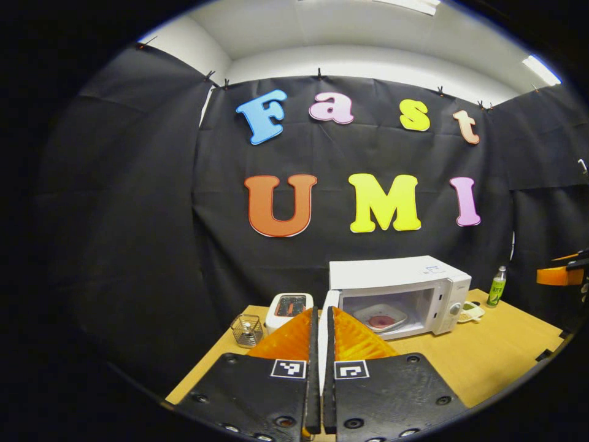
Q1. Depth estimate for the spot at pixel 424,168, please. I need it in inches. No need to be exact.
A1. 30 in.

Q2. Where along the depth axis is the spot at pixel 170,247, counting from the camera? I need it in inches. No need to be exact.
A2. 26 in.

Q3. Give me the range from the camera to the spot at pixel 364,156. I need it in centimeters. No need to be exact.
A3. 80 cm.

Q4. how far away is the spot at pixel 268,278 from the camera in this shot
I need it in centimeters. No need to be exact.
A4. 81 cm.

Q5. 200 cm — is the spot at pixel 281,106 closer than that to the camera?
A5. Yes.

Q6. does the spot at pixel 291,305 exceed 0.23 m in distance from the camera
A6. Yes.

